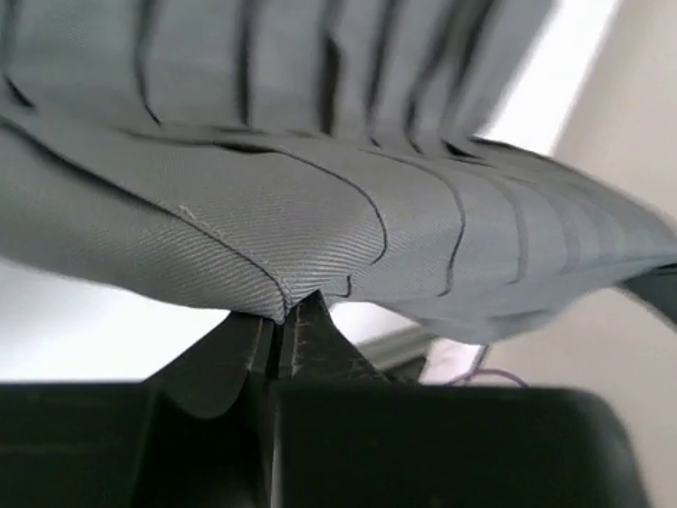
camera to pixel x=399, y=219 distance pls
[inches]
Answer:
7.3
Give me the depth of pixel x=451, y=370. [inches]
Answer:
31.6
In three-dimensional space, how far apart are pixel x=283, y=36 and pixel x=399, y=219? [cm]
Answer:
15.7
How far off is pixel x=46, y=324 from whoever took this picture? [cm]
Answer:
27.8
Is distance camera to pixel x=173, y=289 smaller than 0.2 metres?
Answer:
yes
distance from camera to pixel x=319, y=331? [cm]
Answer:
10.2
